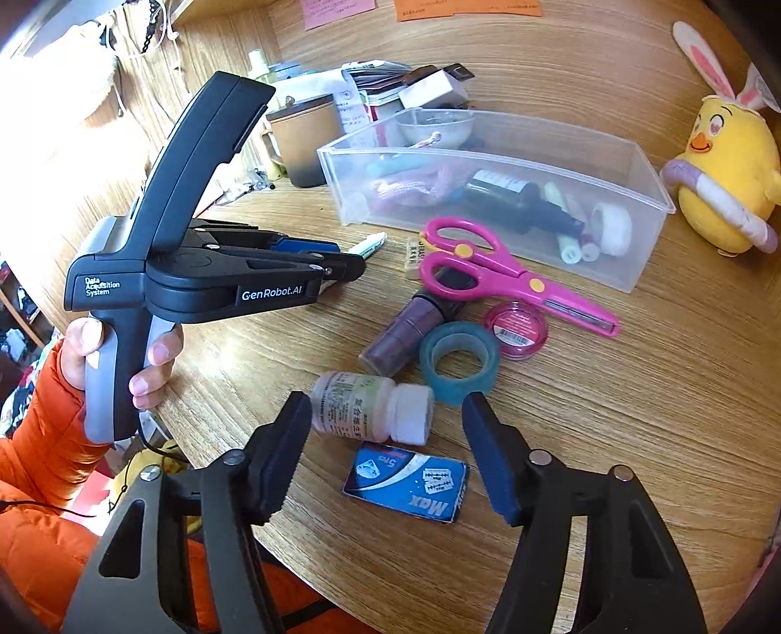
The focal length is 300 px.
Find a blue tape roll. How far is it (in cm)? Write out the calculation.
Pixel: (457, 335)
Endpoints: (424, 377), (498, 343)
Size in the image = √((498 − 424)² + (377 − 343)²) = 81 px
Physical size ≈ 3.9 cm
Distance = focal length × physical size ÷ size in the image = 300 × 3.9 ÷ 81 = 14.4 cm
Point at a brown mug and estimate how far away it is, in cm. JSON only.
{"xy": [307, 124], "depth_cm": 28.9}
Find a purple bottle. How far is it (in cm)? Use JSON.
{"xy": [394, 348], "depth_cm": 14.5}
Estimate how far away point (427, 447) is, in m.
0.128
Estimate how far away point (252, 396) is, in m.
0.163
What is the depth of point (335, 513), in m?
0.113
